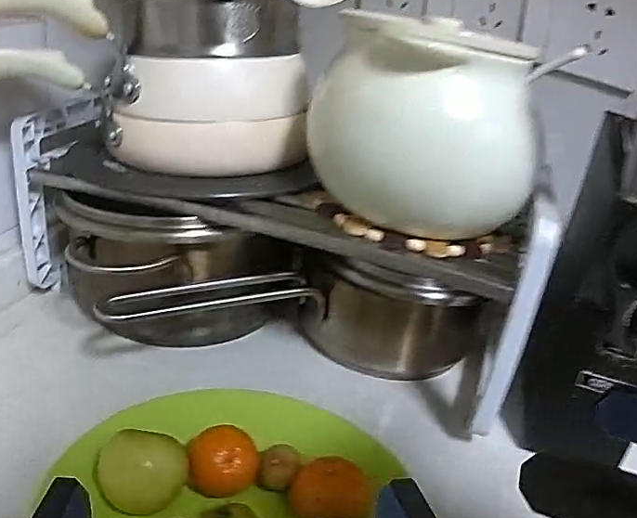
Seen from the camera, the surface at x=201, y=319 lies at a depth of 42.9 cm.
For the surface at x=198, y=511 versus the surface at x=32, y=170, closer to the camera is the surface at x=198, y=511.
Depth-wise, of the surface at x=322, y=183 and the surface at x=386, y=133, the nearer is the surface at x=386, y=133.
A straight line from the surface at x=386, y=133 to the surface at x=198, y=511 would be 23.8 cm long.
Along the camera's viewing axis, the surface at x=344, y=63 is 33.6 cm out.
